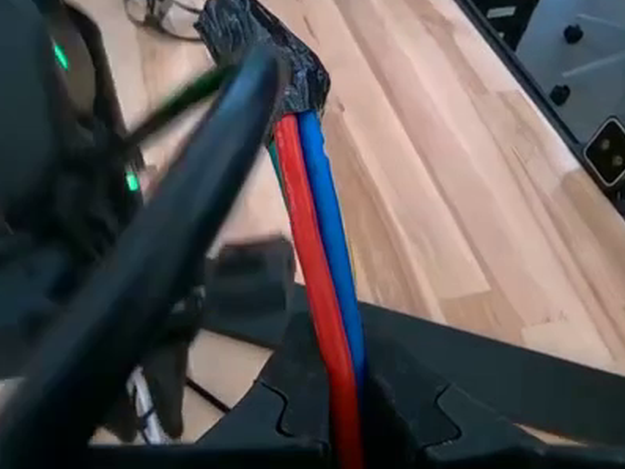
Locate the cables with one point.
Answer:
[325, 221]

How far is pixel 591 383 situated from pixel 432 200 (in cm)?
17.6

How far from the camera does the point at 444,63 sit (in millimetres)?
534

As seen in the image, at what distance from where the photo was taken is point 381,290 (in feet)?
1.216

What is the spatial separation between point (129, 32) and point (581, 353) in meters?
0.510

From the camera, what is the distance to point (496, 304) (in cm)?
37.0

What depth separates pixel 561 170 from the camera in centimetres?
45.4

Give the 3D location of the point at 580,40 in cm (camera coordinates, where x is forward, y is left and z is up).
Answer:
(190.4, -97.4, 70.6)

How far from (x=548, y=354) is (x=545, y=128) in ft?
0.767

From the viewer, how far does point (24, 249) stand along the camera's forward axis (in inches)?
6.79

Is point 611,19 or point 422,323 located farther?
point 611,19

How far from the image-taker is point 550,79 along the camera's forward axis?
5.757 ft

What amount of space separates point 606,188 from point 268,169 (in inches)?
11.14

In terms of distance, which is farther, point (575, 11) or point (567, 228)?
point (575, 11)

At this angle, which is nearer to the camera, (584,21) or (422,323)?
(422,323)

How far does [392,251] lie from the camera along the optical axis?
39.2cm

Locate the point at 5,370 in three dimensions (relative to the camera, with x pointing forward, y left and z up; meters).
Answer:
(0.168, 0.105, -0.046)

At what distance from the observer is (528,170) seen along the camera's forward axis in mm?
452
